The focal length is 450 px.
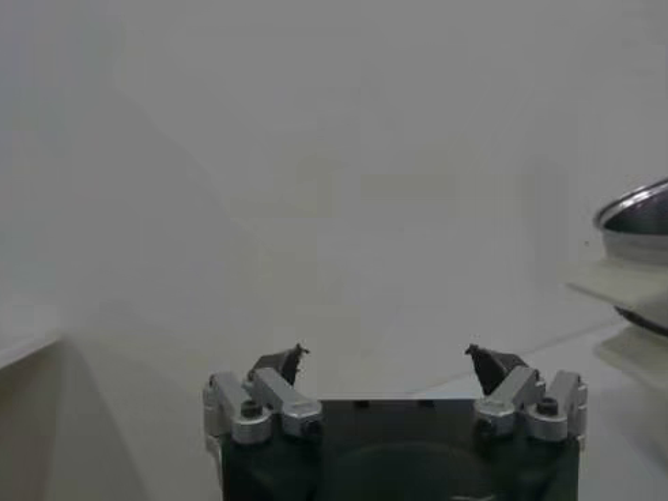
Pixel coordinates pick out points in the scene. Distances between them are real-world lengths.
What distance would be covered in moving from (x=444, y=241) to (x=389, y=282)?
9.8 cm

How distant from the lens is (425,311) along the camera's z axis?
25.83 inches

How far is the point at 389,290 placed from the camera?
65.1cm

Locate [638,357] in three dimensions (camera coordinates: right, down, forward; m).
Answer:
(0.224, 0.078, 0.312)

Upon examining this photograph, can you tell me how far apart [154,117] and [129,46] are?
93mm

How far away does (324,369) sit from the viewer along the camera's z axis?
67.2cm

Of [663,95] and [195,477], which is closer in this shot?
[663,95]

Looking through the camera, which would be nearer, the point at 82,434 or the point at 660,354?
the point at 660,354

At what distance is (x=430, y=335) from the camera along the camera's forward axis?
26.07 inches

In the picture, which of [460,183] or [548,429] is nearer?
[548,429]

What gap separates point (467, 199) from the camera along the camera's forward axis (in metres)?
0.628

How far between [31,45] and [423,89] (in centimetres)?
51.3

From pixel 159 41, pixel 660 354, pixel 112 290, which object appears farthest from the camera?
pixel 112 290

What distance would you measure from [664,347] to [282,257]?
46.4 centimetres

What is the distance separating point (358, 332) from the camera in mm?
662

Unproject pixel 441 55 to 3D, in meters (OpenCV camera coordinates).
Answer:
(0.146, -0.264, 0.596)

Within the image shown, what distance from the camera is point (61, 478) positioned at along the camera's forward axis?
0.704 meters

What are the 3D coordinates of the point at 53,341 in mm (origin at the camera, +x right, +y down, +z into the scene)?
(-392, 127, 648)

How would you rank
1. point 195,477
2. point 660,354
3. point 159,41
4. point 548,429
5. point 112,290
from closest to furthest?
point 548,429 → point 660,354 → point 159,41 → point 112,290 → point 195,477

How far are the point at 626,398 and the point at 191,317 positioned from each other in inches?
22.35

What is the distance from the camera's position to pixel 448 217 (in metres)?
0.632

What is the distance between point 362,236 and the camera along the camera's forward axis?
2.090 ft

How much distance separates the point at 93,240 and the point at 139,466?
1.154 feet
